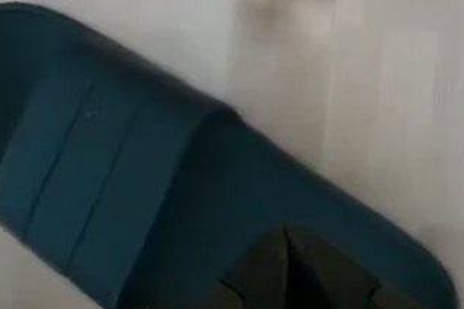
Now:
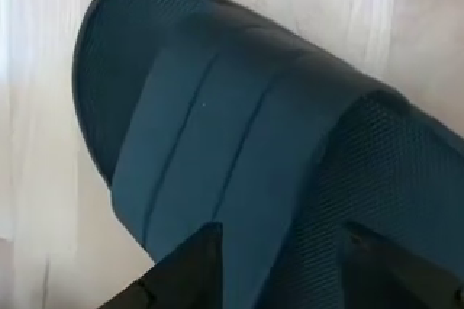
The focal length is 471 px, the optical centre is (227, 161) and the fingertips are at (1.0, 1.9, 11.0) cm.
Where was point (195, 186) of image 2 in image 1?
[80, 181]
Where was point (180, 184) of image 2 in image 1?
[66, 181]
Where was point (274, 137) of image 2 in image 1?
[150, 140]
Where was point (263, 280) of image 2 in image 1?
[132, 263]
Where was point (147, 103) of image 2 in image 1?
[34, 112]
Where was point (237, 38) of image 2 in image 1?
[113, 62]
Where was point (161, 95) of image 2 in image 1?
[49, 105]
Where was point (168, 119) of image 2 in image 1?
[56, 126]
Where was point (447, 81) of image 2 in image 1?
[268, 106]
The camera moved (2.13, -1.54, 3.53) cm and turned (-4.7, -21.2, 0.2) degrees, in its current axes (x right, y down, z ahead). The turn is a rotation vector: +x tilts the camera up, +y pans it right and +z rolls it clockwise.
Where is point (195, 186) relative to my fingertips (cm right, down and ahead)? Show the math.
Match in image 1: (80, 181)
Lens distortion: small
Corrected for the turn = (80, 181) rotated by (4.7, 21.2, -0.2) degrees = (259, 142)
Disparity in x = 259 - 195 = 64 px
Pixels from centre = 259 - 227 = 32 px
Depth = (focal length * move right - pixels from centre * move ahead) / disparity = (471 * 2.13 - 32 * 3.53) / 64 = (1003.23 - 112.96) / 64 = 890.27 / 64 = 13.9 cm
Right of the camera = (x - centre x) * depth / focal length = (195 - 227) * 13.9 / 471 = -0.9 cm
Down from the camera = (y - centre y) * depth / focal length = (186 - 161) * 13.9 / 471 = 0.7 cm
Offset = (right, down, depth) - fingertips = (-0.9, 0.7, 13.9) - (1.0, 1.9, 11.0) = (-1.9, -1.2, 2.9) cm
Between the fingers? no
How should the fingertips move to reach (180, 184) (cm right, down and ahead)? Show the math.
Match in image 1: (66, 181)
Lens distortion: small
Corrected for the turn = (66, 181) rotated by (4.7, 21.2, -0.2) degrees = (246, 142)
Disparity in x = 246 - 180 = 66 px
Pixels from centre = 246 - 227 = 19 px
Depth = (focal length * move right - pixels from centre * move ahead) / disparity = (471 * 2.13 - 19 * 3.53) / 66 = (1003.23 - 67.07) / 66 = 936.16 / 66 = 14.2 cm
Right of the camera = (x - centre x) * depth / focal length = (180 - 227) * 14.2 / 471 = -1.4 cm
Down from the camera = (y - centre y) * depth / focal length = (184 - 161) * 14.2 / 471 = 0.7 cm
Offset = (right, down, depth) - fingertips = (-1.4, 0.7, 14.2) - (1.0, 1.9, 11.0) = (-2.4, -1.2, 3.2) cm
Between the fingers? no
